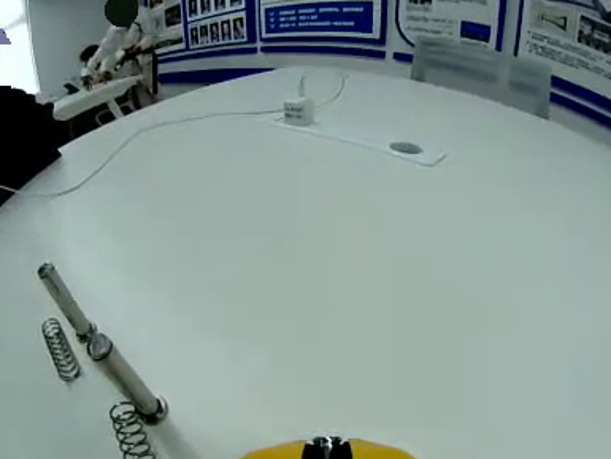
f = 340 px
In terms of depth, which comes first from the camera: the spot at 502,196 or the spot at 318,343?
=> The spot at 318,343 is in front.
What is the distance between the camera and the spot at 357,69?
=> 2.198m.
In this image, is the spot at 567,59 over 3m away from the camera? True or false?
=> False
